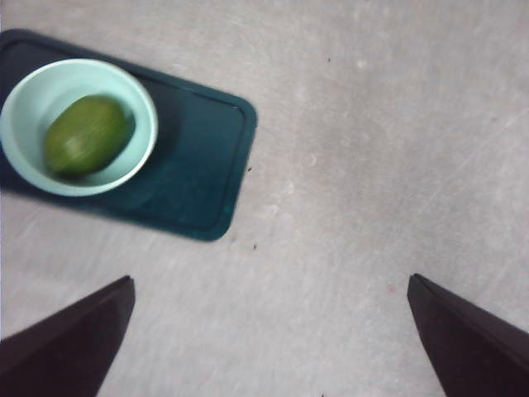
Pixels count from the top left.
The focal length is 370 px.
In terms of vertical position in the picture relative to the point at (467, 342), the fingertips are further up.
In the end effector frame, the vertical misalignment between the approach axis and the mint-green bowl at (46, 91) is 4 centimetres up.
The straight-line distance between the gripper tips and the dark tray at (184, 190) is 28 centimetres.
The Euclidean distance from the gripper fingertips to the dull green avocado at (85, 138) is 27 centimetres.
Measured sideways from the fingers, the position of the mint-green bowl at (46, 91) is 20 centimetres left.
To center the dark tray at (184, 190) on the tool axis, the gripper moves 9 centimetres left and 6 centimetres down.
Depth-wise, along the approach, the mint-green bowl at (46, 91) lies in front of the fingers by 25 centimetres.
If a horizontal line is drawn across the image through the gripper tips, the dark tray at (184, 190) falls above it.
